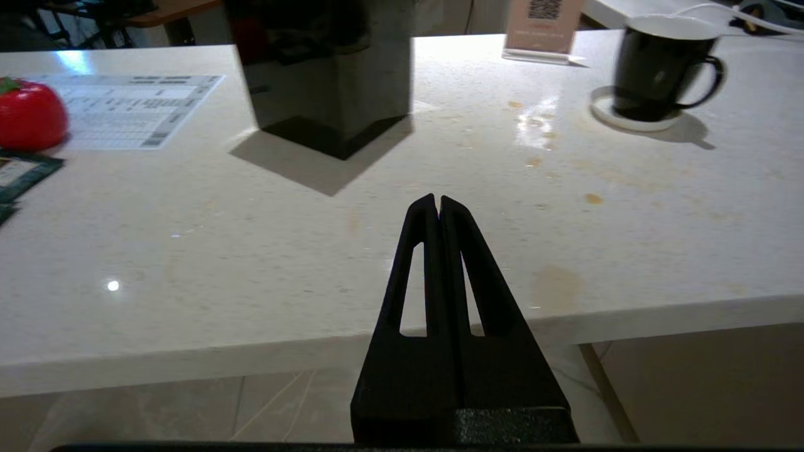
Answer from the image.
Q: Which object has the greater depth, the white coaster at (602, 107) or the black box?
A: The white coaster
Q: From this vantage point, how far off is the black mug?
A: About 430 mm
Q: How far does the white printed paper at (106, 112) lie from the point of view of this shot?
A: About 521 mm
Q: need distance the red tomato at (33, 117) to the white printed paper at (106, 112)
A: About 102 mm
